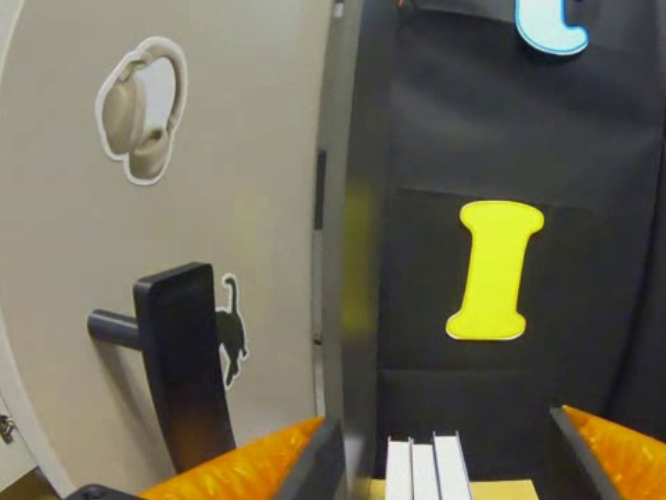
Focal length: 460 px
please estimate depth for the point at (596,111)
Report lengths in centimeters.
71.2

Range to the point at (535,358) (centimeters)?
81.2

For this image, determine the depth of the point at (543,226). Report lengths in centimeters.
76.4

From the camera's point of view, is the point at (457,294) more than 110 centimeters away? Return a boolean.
False

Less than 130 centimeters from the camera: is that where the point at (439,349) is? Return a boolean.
True

